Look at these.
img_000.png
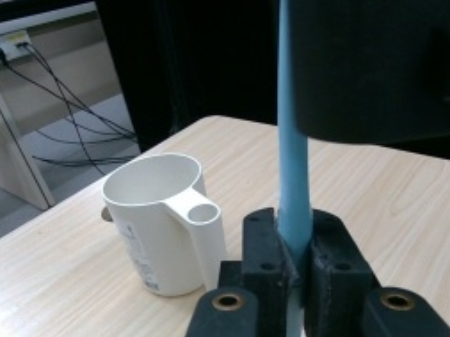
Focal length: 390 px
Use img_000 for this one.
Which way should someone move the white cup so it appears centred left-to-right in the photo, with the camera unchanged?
Right.
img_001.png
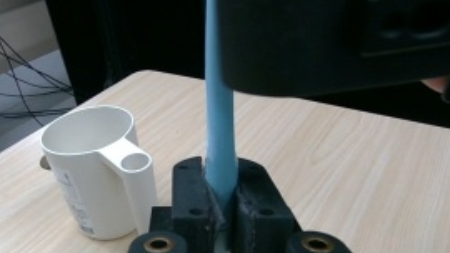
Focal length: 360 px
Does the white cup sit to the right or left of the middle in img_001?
Left.
